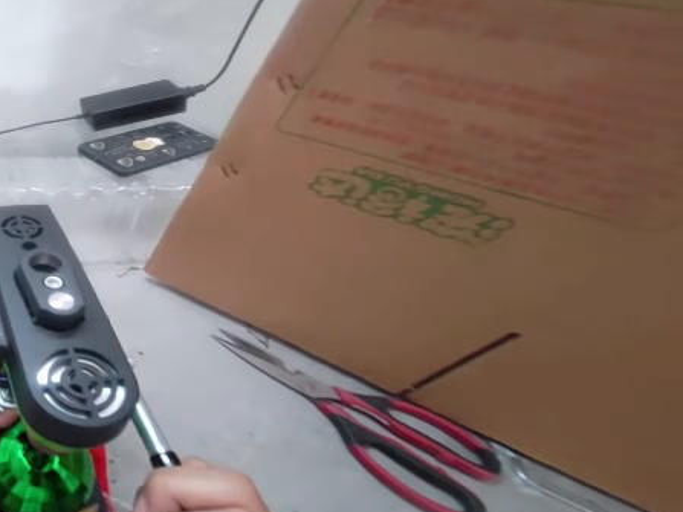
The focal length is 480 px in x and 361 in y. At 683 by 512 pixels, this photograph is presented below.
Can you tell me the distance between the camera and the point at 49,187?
428 millimetres

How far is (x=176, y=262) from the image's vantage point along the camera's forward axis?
0.509m

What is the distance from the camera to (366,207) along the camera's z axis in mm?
445

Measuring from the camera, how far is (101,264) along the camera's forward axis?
538 mm

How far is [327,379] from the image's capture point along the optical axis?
562 mm

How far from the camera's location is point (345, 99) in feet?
1.250

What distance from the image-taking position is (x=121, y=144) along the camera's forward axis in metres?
0.512

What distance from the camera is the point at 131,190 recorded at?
48.1cm

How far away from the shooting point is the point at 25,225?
0.247 meters
